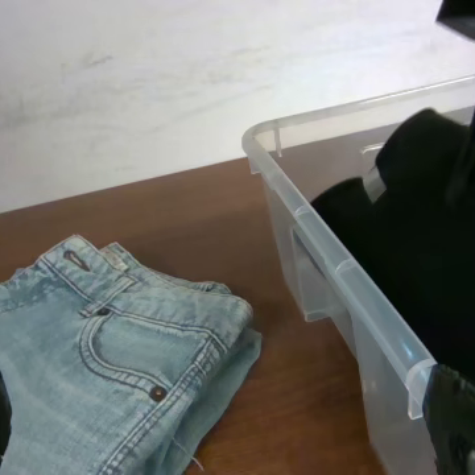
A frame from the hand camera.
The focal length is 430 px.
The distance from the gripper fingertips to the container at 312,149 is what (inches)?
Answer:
11.2 in
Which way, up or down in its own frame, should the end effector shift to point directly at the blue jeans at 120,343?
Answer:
down
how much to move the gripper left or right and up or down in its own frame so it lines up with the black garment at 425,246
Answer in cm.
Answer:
11.3 cm right / 3.5 cm down
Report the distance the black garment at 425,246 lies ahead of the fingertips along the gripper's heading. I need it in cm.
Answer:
13.9 cm
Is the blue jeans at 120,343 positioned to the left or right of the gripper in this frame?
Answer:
left
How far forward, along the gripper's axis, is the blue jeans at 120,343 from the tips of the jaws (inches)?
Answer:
6.6 in
